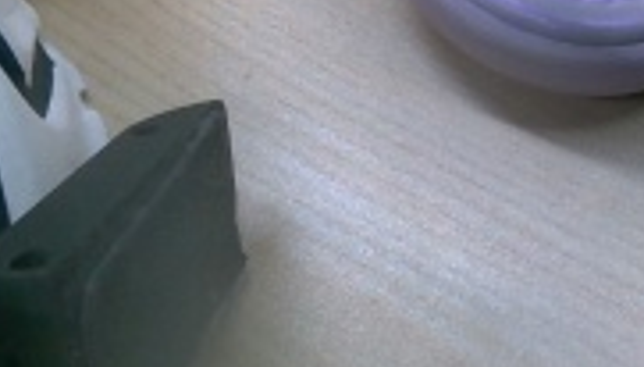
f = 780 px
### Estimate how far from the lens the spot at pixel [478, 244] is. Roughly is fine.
10 cm.

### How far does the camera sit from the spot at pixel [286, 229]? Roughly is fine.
11 cm.

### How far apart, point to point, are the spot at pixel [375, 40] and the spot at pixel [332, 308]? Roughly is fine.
4 cm.

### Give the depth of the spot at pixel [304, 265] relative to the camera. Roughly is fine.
11 cm.

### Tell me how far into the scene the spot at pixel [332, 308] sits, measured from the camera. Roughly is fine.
10 cm.

